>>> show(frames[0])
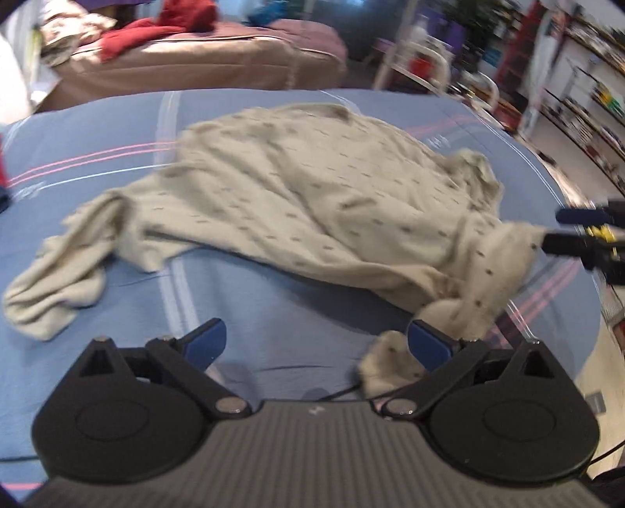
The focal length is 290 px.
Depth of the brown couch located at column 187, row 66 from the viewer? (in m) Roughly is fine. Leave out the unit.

0.83

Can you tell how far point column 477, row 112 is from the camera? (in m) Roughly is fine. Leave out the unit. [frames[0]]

0.99

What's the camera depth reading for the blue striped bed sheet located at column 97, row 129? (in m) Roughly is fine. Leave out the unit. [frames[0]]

0.30

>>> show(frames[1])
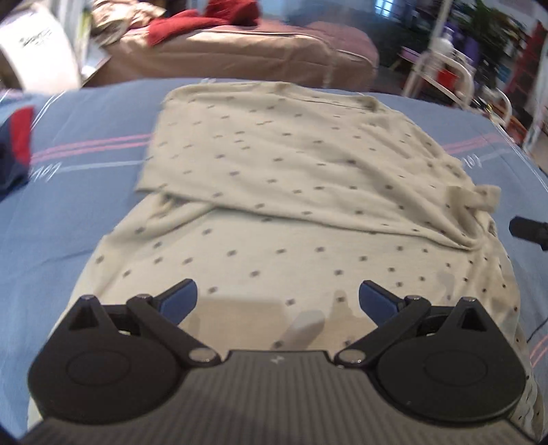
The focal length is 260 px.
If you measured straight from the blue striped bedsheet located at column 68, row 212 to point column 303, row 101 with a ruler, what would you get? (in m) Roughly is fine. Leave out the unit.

0.34

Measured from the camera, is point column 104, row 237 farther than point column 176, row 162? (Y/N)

N

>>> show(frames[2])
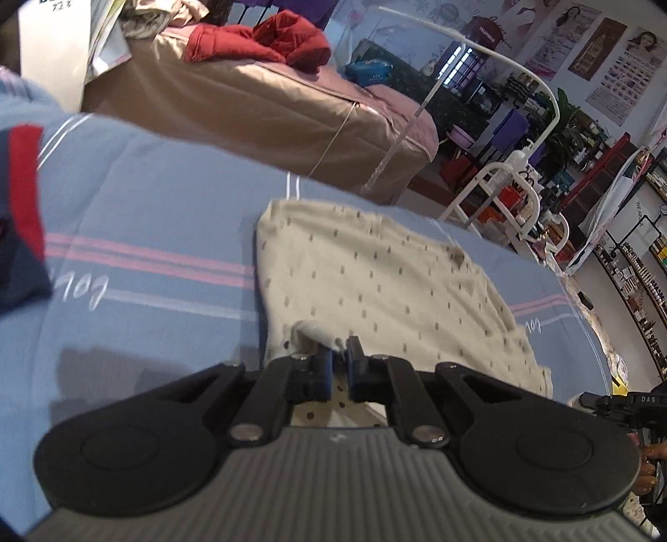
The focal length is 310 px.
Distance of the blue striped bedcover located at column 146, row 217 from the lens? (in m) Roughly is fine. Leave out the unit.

0.24

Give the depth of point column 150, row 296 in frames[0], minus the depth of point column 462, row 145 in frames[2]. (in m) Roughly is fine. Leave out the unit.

-3.01

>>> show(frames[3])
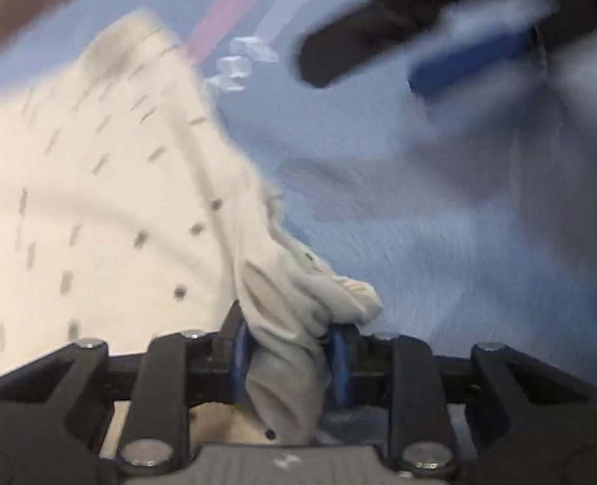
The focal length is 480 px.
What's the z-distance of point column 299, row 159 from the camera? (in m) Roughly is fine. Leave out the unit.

0.20

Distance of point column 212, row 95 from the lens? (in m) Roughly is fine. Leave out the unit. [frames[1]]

0.30

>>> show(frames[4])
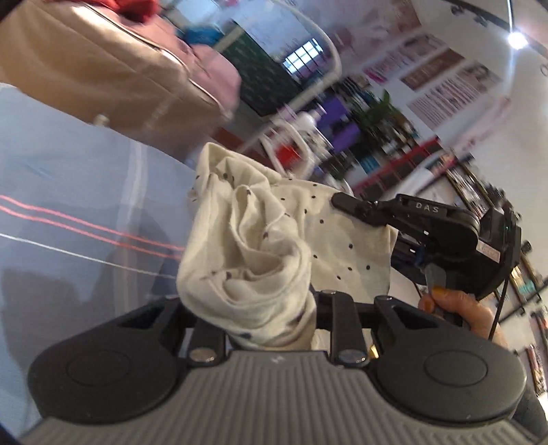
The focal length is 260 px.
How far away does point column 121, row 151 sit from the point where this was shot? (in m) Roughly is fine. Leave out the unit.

0.34

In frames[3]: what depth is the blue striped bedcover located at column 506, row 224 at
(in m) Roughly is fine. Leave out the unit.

0.17

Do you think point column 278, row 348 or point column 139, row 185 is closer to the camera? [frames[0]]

point column 278, row 348

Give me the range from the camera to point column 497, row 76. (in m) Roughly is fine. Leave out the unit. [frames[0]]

2.07

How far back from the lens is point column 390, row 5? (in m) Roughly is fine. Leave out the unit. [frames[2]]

2.52

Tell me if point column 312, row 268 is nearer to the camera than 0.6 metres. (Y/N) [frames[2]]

Y

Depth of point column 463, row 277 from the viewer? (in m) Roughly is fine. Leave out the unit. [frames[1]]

0.19

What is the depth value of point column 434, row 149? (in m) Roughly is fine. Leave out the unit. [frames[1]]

0.33

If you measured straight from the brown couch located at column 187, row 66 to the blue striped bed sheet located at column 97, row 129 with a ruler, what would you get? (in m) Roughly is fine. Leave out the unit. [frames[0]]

0.75

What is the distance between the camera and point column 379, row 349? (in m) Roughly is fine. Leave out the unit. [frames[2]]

0.27

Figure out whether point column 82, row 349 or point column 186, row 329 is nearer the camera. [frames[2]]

point column 82, row 349

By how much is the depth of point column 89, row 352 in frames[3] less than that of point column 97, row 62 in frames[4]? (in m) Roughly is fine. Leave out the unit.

0.50

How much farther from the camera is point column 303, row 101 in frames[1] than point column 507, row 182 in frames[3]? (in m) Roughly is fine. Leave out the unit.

0.18

